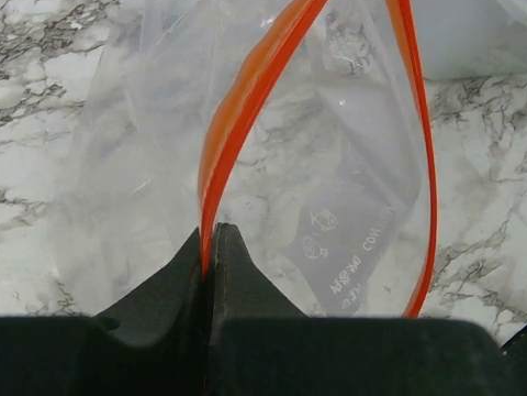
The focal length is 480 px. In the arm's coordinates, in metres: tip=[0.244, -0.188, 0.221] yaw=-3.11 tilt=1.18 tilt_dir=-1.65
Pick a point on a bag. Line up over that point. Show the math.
Bag: at (279, 163)
Spot straight below the gripper: (152, 281)
Offset right in the picture ≈ 0.098 m
Offset up in the picture ≈ 0.095 m
Picture right, in the arm's axes = (cos(yaw), sin(yaw)) = (cos(-3.11), sin(-3.11)) = (-1.000, -0.032)
Picture up, in the arm's axes = (-sin(yaw), cos(yaw)) = (0.032, -1.000)
Move = offset right · picture right + offset up · picture up = 0.098 · (-1.000, -0.032) + 0.095 · (0.032, -1.000) = (-0.095, -0.098) m
Goal = tip + move = (0.244, -0.188) + (-0.095, -0.098) = (0.149, -0.286) m
Length of the move = √((-0.095)² + (-0.098)²) = 0.136 m
Lined up already (within 0.02 m)? 0.136 ≥ 0.02, so no
